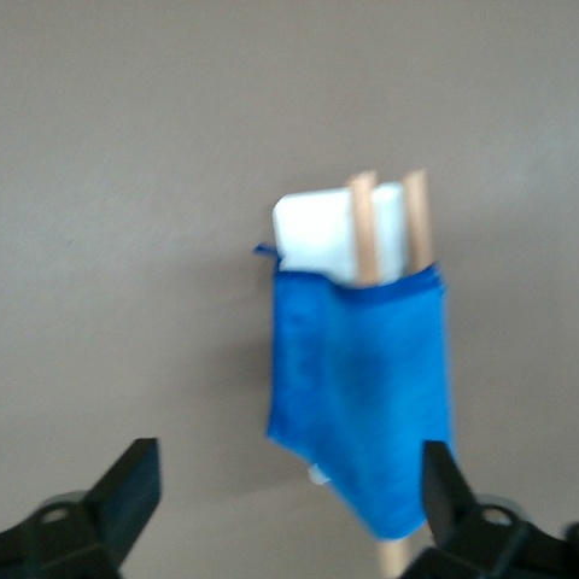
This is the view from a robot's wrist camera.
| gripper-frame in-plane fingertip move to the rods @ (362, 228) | right 33 mm; up 90 mm |
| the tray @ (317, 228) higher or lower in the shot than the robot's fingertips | higher |
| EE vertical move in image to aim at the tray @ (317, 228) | up |
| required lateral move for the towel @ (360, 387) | right |
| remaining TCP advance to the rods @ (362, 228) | 98 mm |
